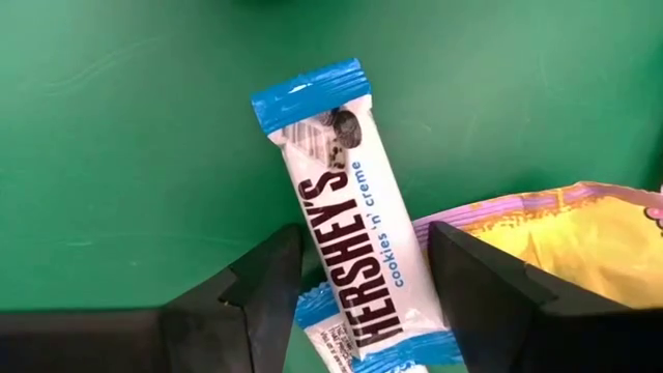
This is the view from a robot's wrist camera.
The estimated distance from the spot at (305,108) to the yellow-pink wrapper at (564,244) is 8.2 centimeters.
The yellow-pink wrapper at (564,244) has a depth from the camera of 9.4 centimeters.
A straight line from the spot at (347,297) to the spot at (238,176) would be 4.7 centimeters long.
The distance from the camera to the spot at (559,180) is 10.1 centimeters.
